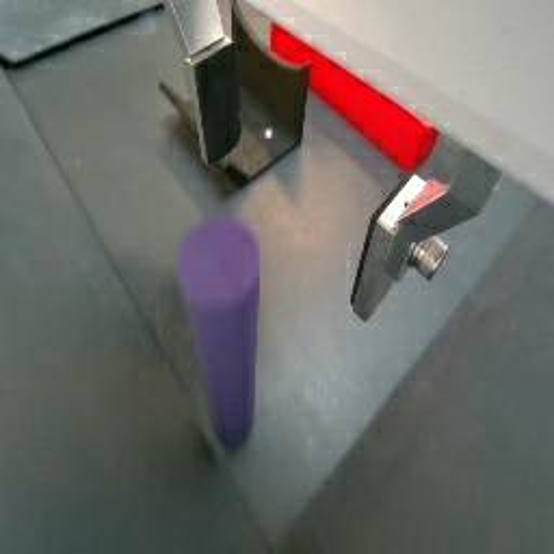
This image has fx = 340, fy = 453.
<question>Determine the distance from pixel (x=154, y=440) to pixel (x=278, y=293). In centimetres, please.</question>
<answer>Roughly 13.8 cm</answer>
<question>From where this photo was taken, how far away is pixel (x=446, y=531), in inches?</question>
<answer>Roughly 6.6 in</answer>
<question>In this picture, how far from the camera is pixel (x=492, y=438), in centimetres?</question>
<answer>Roughly 19.1 cm</answer>
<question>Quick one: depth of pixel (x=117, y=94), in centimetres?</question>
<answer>Roughly 40.7 cm</answer>
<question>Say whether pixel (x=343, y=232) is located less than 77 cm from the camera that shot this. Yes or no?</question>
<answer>Yes</answer>
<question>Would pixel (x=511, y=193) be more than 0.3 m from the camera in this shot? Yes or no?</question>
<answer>Yes</answer>
